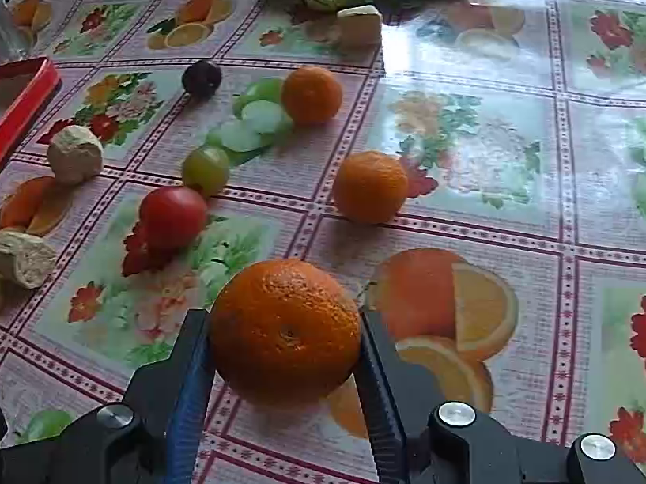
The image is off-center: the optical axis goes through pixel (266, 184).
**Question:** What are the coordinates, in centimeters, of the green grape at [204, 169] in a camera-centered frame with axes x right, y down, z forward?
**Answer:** (-3.9, -1.5, 25.0)

